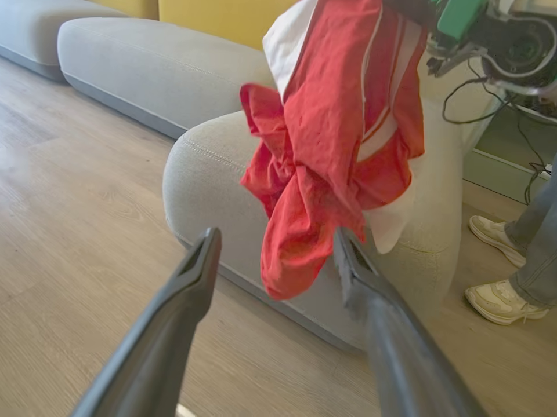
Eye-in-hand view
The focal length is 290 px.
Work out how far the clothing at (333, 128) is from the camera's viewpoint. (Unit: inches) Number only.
8.6
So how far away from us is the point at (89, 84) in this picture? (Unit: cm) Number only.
125.2
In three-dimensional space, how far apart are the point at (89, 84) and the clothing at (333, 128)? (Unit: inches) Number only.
57.2
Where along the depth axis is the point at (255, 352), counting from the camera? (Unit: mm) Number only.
591
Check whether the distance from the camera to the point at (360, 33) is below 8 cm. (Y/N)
N.
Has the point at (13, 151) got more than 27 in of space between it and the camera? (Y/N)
Y.
